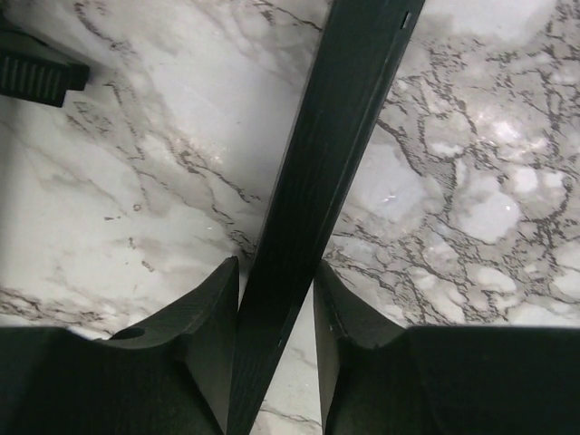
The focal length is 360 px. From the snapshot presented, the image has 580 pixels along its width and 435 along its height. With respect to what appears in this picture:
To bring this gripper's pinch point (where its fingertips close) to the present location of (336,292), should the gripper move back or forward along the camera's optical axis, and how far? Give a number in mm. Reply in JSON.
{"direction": "back", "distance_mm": 46}

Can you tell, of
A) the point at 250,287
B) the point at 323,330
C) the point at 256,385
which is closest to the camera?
the point at 323,330

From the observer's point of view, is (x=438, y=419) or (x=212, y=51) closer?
(x=438, y=419)

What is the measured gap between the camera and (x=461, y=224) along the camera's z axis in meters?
0.142

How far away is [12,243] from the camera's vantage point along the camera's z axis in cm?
15.2

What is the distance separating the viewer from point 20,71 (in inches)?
3.69

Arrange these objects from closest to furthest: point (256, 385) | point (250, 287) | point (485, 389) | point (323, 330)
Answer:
point (485, 389), point (323, 330), point (250, 287), point (256, 385)

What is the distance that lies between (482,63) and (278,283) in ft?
0.332

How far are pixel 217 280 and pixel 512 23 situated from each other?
0.123 meters

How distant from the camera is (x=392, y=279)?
0.509ft

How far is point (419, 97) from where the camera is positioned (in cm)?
12.0

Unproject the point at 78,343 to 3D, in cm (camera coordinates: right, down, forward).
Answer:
(-2.4, 1.4, 4.0)

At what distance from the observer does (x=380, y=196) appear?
137mm

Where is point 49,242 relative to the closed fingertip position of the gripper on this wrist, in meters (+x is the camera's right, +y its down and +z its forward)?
(-0.098, -0.010, 0.002)

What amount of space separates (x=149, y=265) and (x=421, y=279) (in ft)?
0.392

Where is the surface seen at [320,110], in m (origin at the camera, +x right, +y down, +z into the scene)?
(0.008, -0.032, 0.102)

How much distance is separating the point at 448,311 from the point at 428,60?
109 millimetres

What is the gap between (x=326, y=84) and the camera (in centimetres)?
9.9

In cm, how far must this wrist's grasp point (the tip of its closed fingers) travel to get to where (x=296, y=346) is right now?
5.1

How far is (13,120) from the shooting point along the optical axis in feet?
0.418

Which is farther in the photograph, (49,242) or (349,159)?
(49,242)

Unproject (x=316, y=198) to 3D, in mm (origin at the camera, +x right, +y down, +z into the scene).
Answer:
(8, -7, 114)

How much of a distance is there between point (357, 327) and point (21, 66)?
109 mm

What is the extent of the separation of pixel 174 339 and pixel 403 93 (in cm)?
10.3

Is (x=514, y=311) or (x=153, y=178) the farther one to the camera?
(x=514, y=311)

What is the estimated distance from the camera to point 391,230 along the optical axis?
14.4 centimetres

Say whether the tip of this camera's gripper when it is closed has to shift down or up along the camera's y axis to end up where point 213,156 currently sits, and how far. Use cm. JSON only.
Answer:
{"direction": "up", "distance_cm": 4.3}
